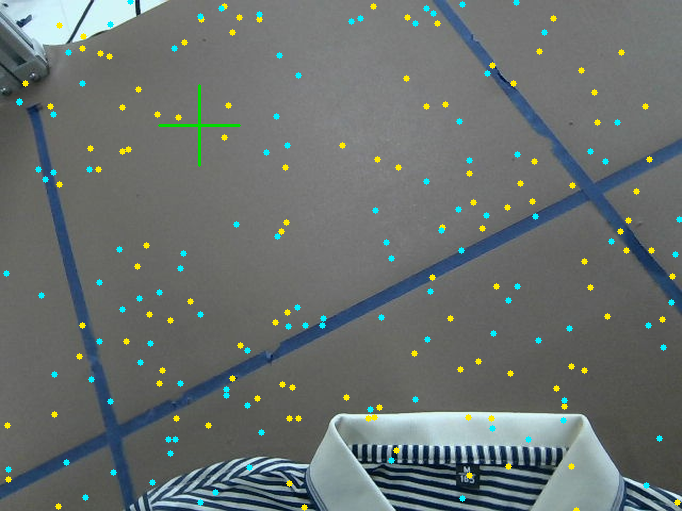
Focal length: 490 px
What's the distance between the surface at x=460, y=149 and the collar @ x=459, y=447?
22.5 centimetres.
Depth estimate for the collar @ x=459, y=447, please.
31.1 centimetres.
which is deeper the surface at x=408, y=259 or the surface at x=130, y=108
The surface at x=130, y=108.
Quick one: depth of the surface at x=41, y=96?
49.8 centimetres.
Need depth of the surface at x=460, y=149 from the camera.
39.8 centimetres.
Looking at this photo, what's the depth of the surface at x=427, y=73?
43.2 centimetres.
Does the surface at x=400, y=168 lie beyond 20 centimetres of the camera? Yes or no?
Yes.
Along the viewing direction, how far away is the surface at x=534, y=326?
33.7 centimetres.
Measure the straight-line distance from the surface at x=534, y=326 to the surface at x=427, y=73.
23.6 centimetres.
